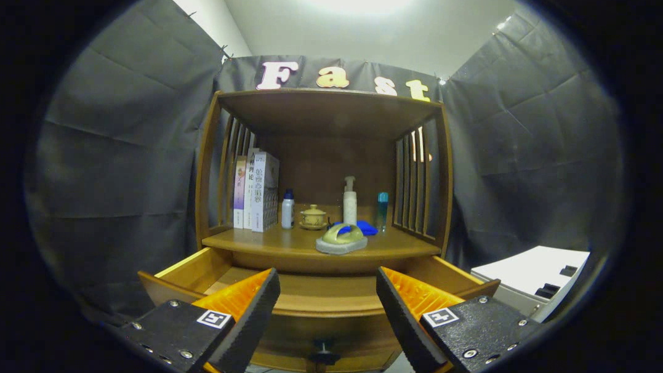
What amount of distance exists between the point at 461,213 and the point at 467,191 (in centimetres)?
16.6

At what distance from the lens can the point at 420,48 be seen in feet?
5.516

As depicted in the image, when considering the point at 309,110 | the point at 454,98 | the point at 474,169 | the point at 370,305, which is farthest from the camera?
the point at 454,98

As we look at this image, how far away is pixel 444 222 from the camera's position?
39.2 centimetres

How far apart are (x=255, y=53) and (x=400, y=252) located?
8.715ft

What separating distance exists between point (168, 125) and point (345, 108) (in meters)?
0.943

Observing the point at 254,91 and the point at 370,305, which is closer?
the point at 370,305

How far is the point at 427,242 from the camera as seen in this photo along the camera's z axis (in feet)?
1.496

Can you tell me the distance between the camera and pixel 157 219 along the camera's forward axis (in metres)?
0.667

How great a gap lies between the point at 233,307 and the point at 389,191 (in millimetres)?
738

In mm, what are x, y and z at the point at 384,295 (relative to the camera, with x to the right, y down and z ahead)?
(37, 86, 118)

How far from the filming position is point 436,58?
1680 mm

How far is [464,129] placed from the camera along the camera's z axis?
1.153 meters

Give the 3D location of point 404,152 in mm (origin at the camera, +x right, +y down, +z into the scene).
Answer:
(252, -133, 658)

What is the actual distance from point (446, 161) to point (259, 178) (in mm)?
484

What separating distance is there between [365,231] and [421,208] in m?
0.182

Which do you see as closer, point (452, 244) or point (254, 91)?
point (254, 91)

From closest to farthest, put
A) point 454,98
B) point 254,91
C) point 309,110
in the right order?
point 254,91 < point 309,110 < point 454,98

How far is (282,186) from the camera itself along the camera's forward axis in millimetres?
739

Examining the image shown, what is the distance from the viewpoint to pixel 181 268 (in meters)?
0.261

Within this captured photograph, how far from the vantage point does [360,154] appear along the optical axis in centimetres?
76.4

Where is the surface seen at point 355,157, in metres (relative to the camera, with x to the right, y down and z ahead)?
(0.092, -0.126, 0.762)
